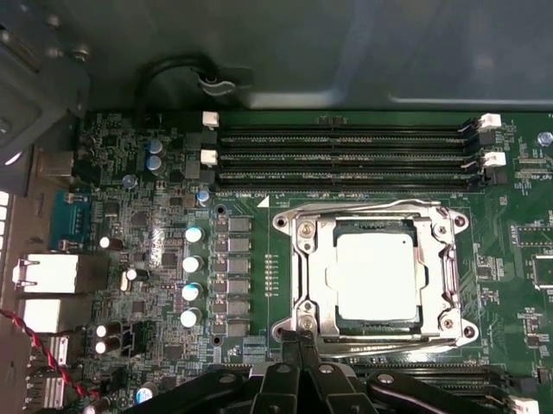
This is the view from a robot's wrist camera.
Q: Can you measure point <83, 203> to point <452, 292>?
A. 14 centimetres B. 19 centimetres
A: B
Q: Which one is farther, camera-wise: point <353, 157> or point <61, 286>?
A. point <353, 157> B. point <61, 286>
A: A
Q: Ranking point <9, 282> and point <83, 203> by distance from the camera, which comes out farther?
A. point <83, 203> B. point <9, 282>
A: A
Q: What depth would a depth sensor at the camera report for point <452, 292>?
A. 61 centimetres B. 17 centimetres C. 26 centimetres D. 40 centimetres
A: B
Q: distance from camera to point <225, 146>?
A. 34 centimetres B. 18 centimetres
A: B
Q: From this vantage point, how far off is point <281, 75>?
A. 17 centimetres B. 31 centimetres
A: A
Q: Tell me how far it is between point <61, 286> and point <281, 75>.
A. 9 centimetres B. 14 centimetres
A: B
